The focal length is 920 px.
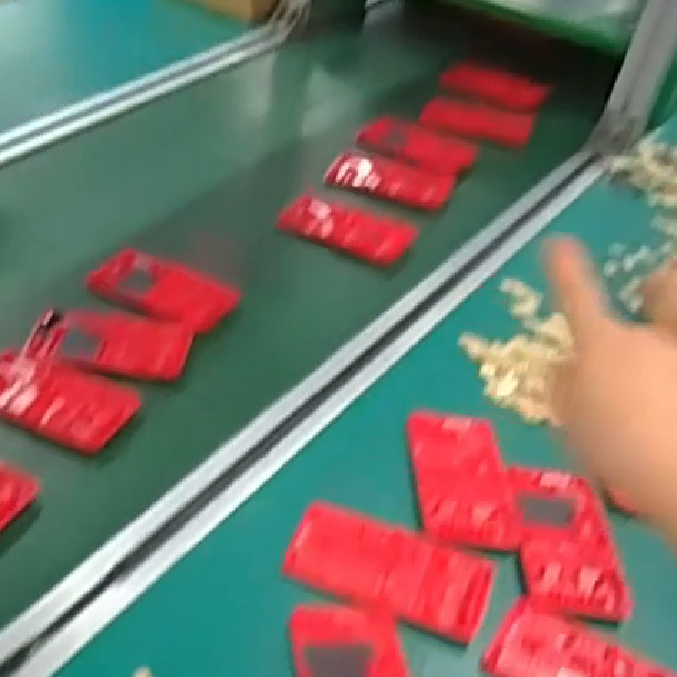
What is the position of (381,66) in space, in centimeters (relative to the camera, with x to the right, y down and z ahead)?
(5.3, -36.4, 130.7)

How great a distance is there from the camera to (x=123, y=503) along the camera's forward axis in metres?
0.58

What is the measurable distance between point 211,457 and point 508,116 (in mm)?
683

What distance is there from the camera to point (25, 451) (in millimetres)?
600

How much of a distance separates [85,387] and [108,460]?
6.8 cm

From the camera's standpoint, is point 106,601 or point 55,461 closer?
point 106,601

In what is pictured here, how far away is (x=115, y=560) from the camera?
1.776 ft

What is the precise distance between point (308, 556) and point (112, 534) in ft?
0.41

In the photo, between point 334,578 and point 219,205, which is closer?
point 334,578

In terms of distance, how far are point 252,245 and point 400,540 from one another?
0.35 m

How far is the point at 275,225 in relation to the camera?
2.886ft

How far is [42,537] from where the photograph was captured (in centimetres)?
54.9

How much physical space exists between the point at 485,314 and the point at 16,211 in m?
0.44

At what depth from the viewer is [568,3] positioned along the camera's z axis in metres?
2.33

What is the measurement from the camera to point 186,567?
54.7 centimetres

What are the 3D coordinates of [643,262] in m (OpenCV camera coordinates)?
(0.284, -0.068, 0.933)

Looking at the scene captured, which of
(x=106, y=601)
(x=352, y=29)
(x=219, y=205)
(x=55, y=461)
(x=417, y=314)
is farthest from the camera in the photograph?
(x=352, y=29)

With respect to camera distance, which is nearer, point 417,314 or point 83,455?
point 83,455

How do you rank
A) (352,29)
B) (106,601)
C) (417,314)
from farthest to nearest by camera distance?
(352,29) > (417,314) > (106,601)

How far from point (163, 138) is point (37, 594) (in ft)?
1.92

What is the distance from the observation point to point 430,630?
544mm

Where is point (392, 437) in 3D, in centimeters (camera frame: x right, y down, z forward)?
(3.8, 7.2, 67.3)

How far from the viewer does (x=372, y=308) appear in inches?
31.39
